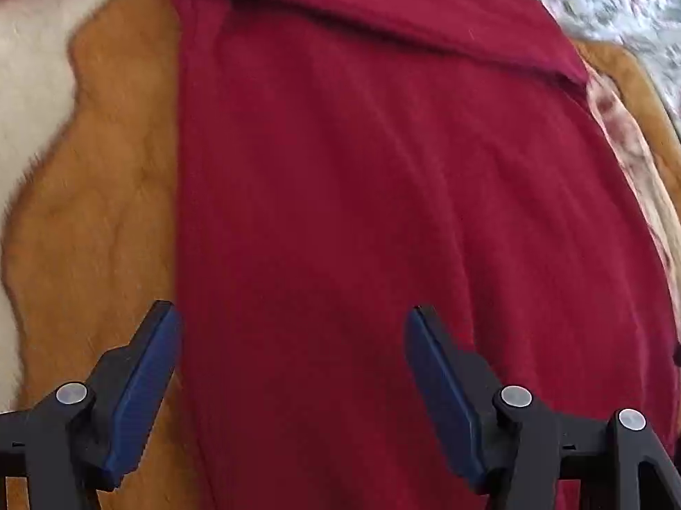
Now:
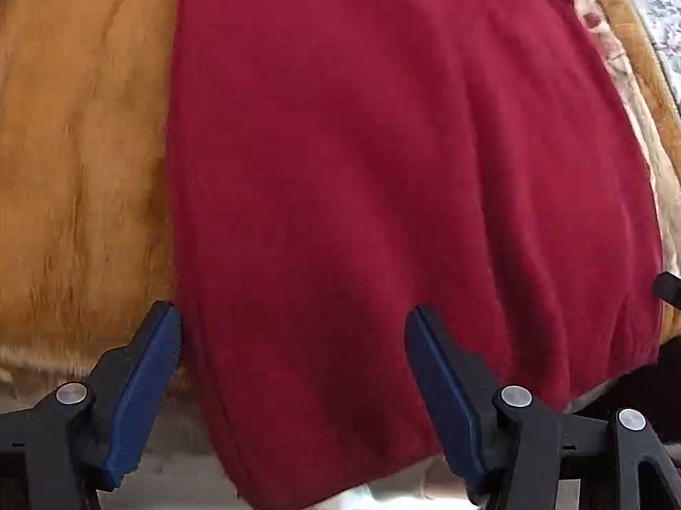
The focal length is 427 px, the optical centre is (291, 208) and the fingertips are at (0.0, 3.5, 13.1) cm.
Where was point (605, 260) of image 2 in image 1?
[615, 387]
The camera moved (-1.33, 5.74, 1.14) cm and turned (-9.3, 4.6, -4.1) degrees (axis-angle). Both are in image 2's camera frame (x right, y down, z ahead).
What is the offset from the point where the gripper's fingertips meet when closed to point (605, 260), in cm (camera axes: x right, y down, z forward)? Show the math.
Match in image 1: (615, 387)
Lens distortion: too large to triangulate
Depth by eye ≈ 18.8 cm
Right of the camera ≈ 17.4 cm
Down from the camera ≈ 2.9 cm
Offset = (right, down, depth) - fingertips = (17.4, 2.9, 18.8) - (0.0, 3.5, 13.1) = (17.4, -0.6, 5.7) cm
If I closed now, would that point be between the fingertips? no
